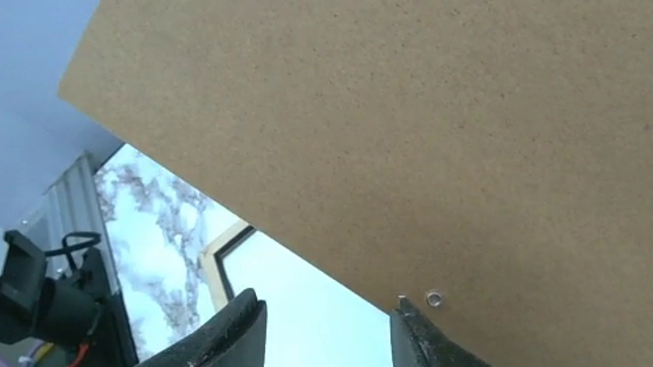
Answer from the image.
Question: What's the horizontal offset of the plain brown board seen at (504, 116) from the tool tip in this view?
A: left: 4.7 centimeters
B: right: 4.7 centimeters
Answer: B

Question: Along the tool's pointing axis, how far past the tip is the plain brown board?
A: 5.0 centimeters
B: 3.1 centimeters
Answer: B

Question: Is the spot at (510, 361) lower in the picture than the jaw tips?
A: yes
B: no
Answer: A

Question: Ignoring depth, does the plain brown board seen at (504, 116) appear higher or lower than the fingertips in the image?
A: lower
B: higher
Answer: B

